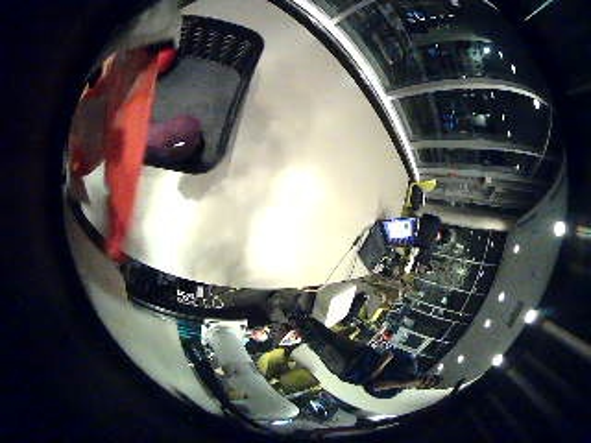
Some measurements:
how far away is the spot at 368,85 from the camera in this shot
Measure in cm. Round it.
138 centimetres
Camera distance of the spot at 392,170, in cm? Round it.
91 centimetres
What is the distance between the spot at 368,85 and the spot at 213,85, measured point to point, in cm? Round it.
175 centimetres
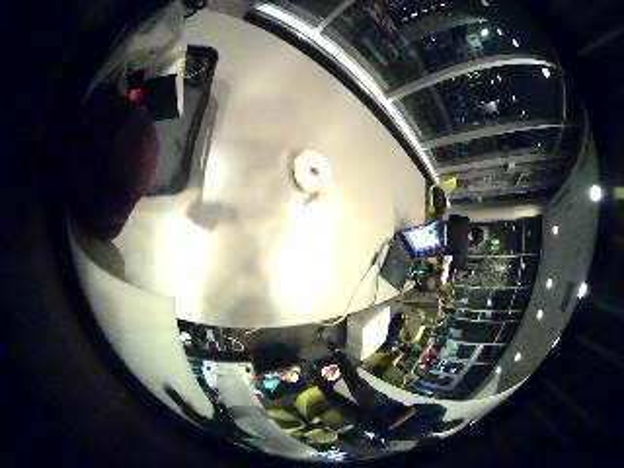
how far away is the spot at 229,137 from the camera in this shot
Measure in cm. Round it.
29 centimetres
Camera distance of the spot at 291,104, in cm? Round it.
40 centimetres
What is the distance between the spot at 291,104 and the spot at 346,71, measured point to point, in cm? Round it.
134 centimetres
